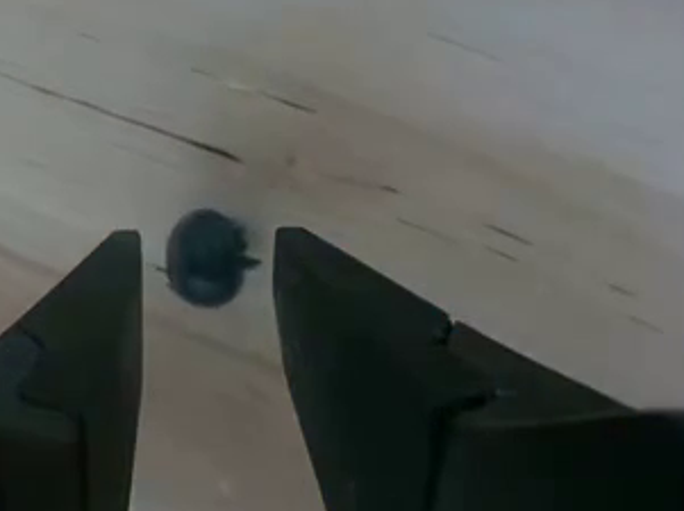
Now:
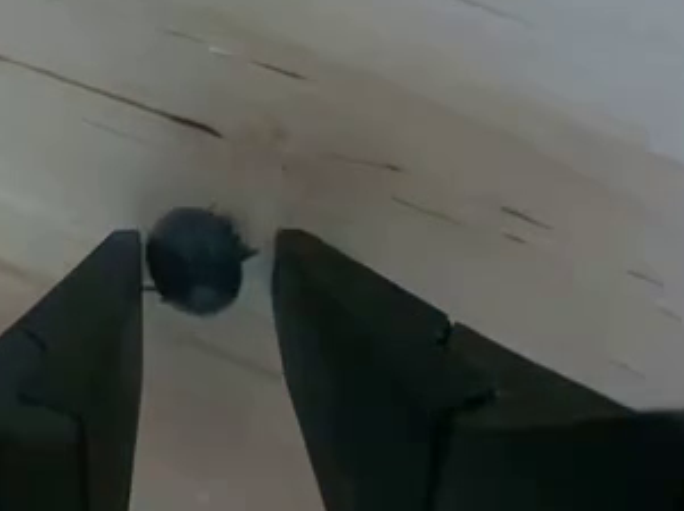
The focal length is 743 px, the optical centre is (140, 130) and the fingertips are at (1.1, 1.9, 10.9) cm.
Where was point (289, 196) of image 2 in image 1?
[297, 213]
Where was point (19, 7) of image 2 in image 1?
[66, 49]
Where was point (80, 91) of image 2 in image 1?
[116, 121]
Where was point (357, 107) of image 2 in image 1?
[359, 137]
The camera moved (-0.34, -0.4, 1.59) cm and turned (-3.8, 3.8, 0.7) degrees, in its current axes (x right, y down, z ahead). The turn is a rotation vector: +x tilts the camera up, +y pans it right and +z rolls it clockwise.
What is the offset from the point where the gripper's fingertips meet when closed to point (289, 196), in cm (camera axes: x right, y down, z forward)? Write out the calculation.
Same point in image 1: (297, 213)
Lens distortion: small
Without the rotation = (297, 213) rotated by (3.8, -3.8, -0.7) degrees = (246, 161)
Disparity in x = 246 − 289 = -43 px
Pixels from centre = 246 − 140 = 106 px
Depth = (focal length × move right − pixels from centre × move ahead) / disparity = (743 × (-0.34) − 106 × 1.59) / (-43) = (-252.62 − 168.54) / (-43) = -421.16 / (-43) = 9.8 cm
Right of the camera = (x − centre x) × depth / focal length = (289 − 140) × 9.8 / 743 = 2.0 cm
Down from the camera = (y − centre y) × depth / focal length = (196 − 130) × 9.8 / 743 = 0.9 cm
Offset = (right, down, depth) − fingertips = (2.0, 0.9, 9.8) − (1.1, 1.9, 10.9) = (0.9, -1.0, -1.1) cm
Between the fingers? maybe
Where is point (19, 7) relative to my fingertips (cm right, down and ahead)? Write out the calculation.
Same point in image 1: (66, 49)
Lens distortion: small
Without the rotation = (66, 49) rotated by (3.8, -3.8, -0.7) degrees = (14, -1)
Disparity in y = -1 − 7 = -8 px, too small to triangulate
Estimated depth ≈ 10.6 cm
Right of the camera = (x − centre x) × depth / focal length = (19 − 140) × 10.6 / 743 = -1.7 cm
Down from the camera = (y − centre y) × depth / focal length = (7 − 130) × 10.6 / 743 = -1.8 cm
Offset = (right, down, depth) − fingertips = (-1.7, -1.8, 10.6) − (1.1, 1.9, 10.9) = (-2.8, -3.7, -0.3) cm
Between the fingers? no
